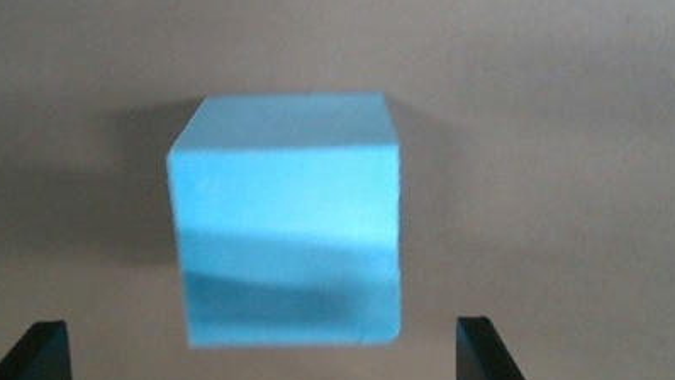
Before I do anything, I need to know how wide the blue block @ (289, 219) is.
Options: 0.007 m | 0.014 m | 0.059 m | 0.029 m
0.059 m
